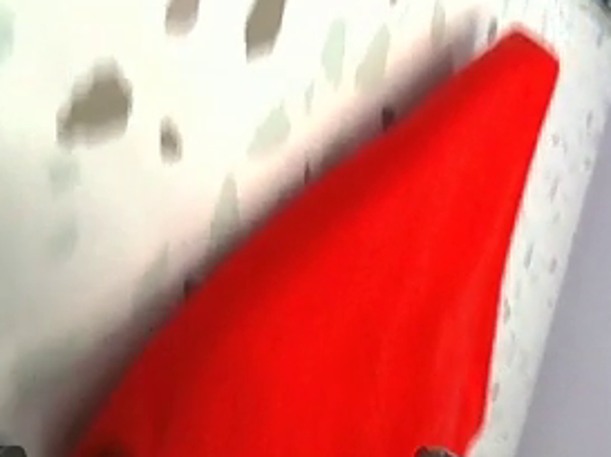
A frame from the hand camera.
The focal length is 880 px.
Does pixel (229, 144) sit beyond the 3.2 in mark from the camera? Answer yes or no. Yes.
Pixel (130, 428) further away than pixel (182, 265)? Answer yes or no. No.
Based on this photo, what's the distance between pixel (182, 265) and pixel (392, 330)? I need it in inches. 3.5 in.
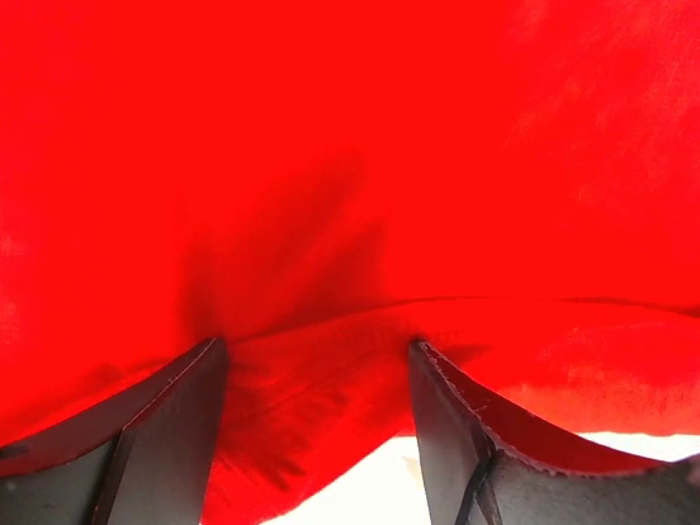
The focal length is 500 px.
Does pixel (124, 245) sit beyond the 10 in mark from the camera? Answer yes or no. No.
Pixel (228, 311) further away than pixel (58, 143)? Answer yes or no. Yes.
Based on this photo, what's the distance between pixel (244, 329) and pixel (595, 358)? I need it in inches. 4.4 in.
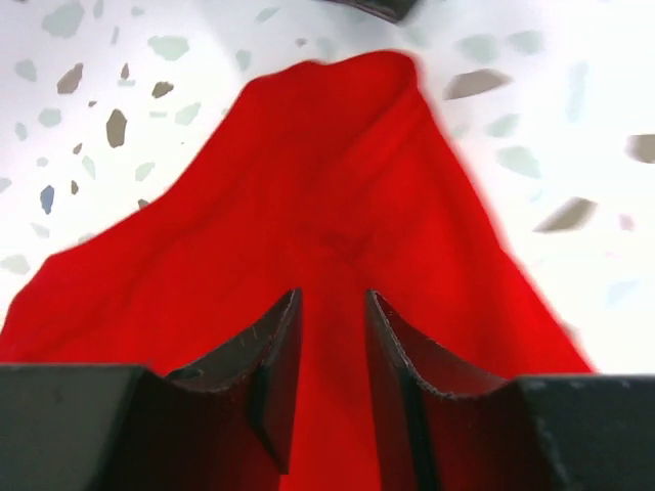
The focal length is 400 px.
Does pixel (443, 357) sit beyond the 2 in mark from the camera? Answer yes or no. Yes.
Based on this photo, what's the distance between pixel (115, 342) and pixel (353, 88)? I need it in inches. 6.9 in.
